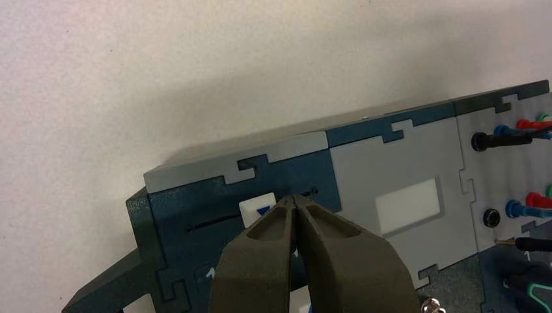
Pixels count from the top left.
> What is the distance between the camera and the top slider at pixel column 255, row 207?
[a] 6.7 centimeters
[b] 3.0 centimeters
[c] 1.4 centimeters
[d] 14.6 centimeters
[d] 14.6 centimeters
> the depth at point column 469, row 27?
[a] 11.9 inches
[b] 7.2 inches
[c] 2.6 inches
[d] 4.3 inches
[a] 11.9 inches
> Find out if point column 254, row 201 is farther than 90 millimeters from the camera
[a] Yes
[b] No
[a] Yes
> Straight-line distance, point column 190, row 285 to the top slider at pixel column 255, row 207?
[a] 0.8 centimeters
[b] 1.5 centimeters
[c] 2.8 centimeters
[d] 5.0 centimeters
[d] 5.0 centimeters
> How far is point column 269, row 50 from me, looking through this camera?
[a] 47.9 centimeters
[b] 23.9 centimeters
[b] 23.9 centimeters
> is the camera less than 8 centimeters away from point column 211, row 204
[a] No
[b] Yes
[a] No
